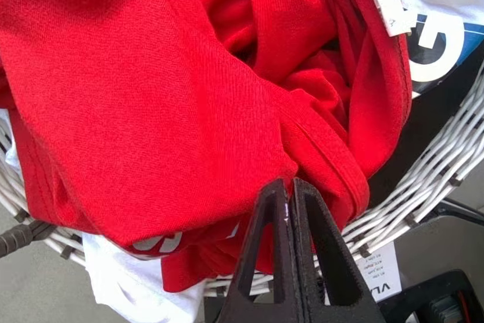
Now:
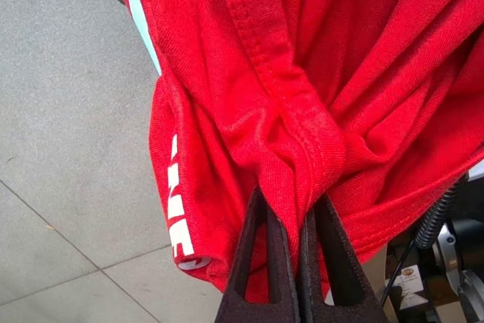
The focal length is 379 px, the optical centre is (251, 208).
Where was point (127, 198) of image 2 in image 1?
out of view
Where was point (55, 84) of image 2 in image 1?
out of view
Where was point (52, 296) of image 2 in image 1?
out of view
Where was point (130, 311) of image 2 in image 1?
out of view
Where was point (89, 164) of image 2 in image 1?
[0, 299]
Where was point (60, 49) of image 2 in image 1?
out of view
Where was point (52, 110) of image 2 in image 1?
out of view
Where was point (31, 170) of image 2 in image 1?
out of view
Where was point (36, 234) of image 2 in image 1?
out of view
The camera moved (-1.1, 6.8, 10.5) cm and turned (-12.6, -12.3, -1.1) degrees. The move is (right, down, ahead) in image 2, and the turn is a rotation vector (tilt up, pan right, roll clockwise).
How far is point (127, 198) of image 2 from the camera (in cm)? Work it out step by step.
Match in image 1: out of view, so can't triangulate
Depth by eye ≈ 66.8 cm
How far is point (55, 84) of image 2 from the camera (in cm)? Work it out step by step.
Match in image 1: out of view, so can't triangulate
Depth by eye ≈ 52.5 cm
